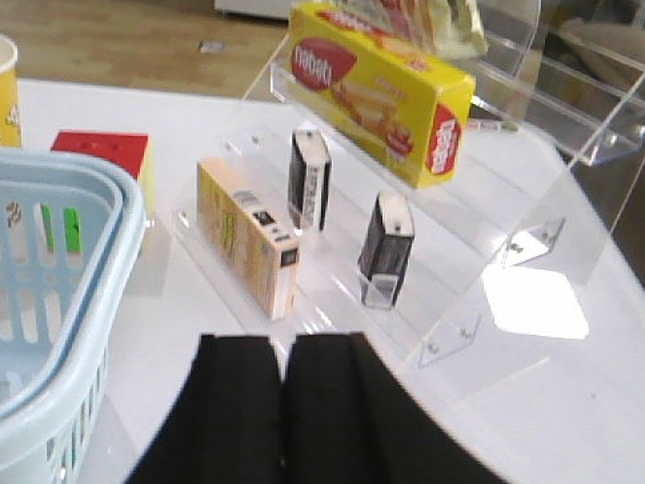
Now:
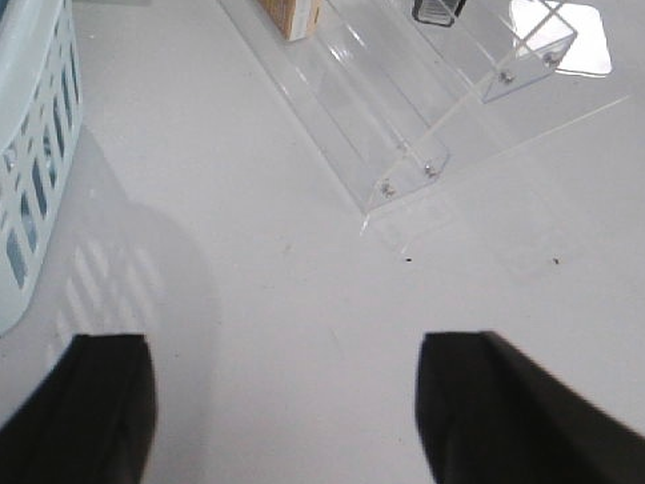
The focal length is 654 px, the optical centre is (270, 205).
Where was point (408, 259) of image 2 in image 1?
out of view
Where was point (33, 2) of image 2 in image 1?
[102, 310]
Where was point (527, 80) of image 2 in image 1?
[450, 350]
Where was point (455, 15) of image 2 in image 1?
[392, 302]
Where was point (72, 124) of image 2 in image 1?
[99, 393]
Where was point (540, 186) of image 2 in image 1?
[482, 437]
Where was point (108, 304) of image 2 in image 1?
out of view
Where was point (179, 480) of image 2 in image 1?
out of view
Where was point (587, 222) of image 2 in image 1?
[524, 468]
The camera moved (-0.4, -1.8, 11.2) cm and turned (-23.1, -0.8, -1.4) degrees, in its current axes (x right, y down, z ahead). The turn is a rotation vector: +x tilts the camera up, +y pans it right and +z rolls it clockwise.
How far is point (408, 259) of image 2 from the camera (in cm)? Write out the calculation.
In image 1: out of view, so can't triangulate
Estimated depth ≈ 38.1 cm
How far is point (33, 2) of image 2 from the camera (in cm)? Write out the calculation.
In image 1: (102, 310)
Lens distortion: small
Without the rotation = (102, 310) rotated by (23.1, 0.8, 1.4) degrees = (110, 38)
Shift in x = 110 − 33 = 77 px
Pixels from centre = 110 − 270 = -160 px
Depth = (focal length × move right − pixels from centre × move ahead) / shift = (654 × (-0.4) − (-160) × 11.2) / 77 = (-261.6 − (-1792)) / 77 = 1530.4 / 77 = 19.9 cm
